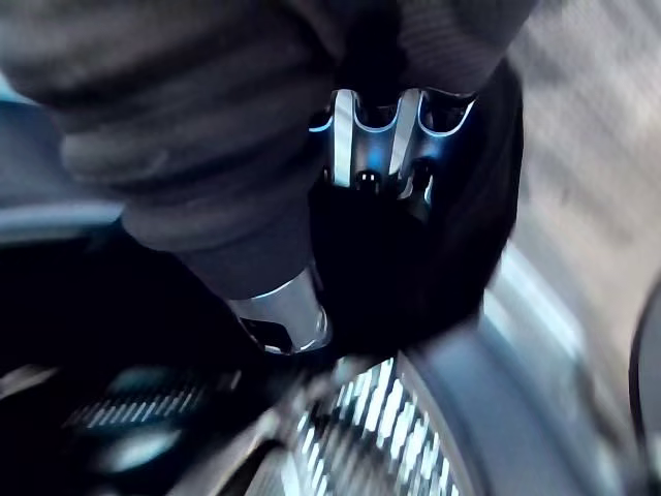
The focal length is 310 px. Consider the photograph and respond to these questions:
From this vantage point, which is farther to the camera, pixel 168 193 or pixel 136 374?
pixel 136 374

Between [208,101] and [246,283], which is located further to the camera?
[246,283]

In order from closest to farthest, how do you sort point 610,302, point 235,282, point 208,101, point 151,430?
point 208,101 → point 235,282 → point 151,430 → point 610,302

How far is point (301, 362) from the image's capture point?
0.357 ft

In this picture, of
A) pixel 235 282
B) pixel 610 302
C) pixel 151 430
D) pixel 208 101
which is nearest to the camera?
pixel 208 101

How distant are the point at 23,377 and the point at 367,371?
0.125m

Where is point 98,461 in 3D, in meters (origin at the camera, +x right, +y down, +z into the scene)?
(-0.075, 0.068, 0.103)

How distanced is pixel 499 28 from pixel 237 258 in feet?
0.234

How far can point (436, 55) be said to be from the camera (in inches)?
2.57

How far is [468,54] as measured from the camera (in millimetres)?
65

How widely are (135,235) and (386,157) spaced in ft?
0.270

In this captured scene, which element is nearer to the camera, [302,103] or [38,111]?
[302,103]

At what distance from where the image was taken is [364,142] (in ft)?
0.344

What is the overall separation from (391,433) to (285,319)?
0.069 m

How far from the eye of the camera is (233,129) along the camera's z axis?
5.0 centimetres

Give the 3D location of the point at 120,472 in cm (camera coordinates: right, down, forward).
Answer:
(-6.7, 7.1, 10.3)

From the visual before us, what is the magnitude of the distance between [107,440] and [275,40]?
132 millimetres

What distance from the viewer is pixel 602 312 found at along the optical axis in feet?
0.617

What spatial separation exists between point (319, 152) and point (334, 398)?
0.302 ft

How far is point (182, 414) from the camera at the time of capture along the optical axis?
0.365 feet

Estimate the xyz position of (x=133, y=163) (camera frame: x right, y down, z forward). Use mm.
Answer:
(-29, -15, 48)

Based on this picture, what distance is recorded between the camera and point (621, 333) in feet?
0.595

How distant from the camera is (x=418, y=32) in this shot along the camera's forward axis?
6.1cm
